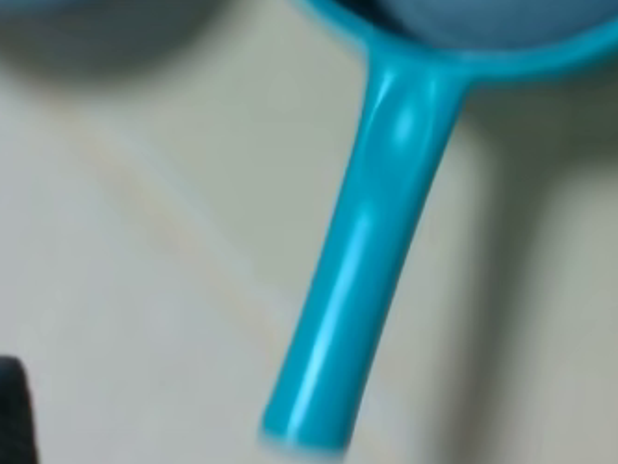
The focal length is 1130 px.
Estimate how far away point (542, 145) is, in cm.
28.2
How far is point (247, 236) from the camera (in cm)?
29.6
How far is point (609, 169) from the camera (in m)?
0.278
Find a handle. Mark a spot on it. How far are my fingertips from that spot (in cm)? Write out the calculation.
Where the fingertips would meet: pixel (459, 420), depth: about 12.0 cm
Handle: pixel (414, 101), depth: about 21.2 cm
Ahead = object depth - fingertip depth = 21.2 - 12.0 = 9.2 cm
Right of the fingertips: about -0.7 cm
Down from the fingertips: about -3.7 cm
Straight-line distance = sqrt(ahead^2 + right^2 + down^2) = sqrt(9.2^2 + (-0.7)^2 + (-3.7)^2) = 9.9 cm
